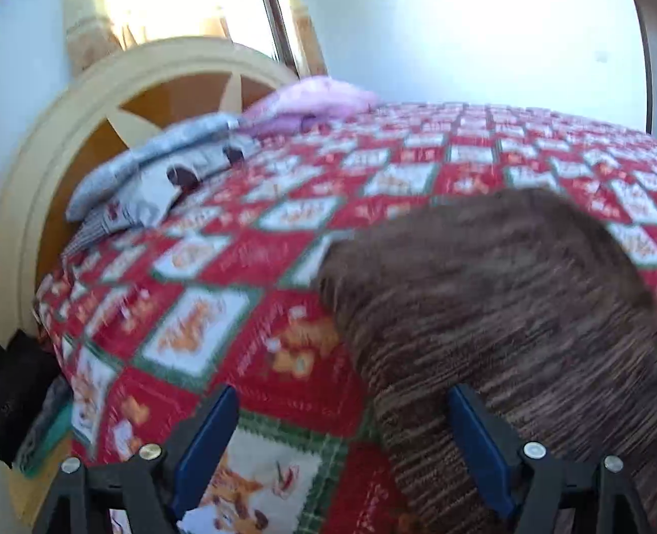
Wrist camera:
Query: Tell me which of the spot at (562,407) and the spot at (419,56) sits nearer to the lens.
Result: the spot at (562,407)
Query: What's the z-distance of the spot at (91,224) from the camera? Answer in meters.
Result: 0.560 m
Query: Tell me the distance from the viewpoint to the spot at (244,157). Answer in meters.
Result: 0.816 m
Query: Tell me the distance from the camera to the spot at (374,166). Answer in meters.
Result: 0.482 m
Query: Find the real distance, not the image one, between the spot at (91,224) and the spot at (419,56). Answer in meters.
Result: 2.154 m
